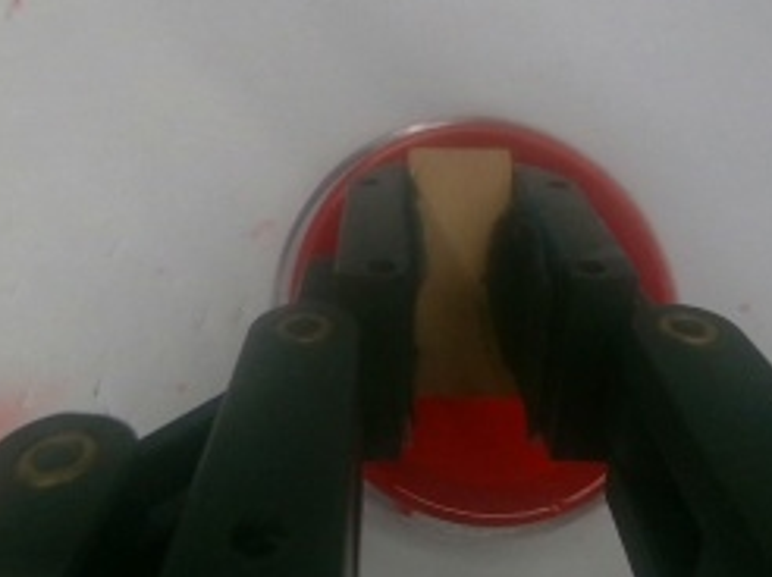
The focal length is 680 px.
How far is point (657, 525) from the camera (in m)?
0.07
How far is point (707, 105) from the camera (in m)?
0.17
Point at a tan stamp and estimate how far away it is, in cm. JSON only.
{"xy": [459, 239], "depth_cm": 9.9}
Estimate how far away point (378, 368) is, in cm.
7.9
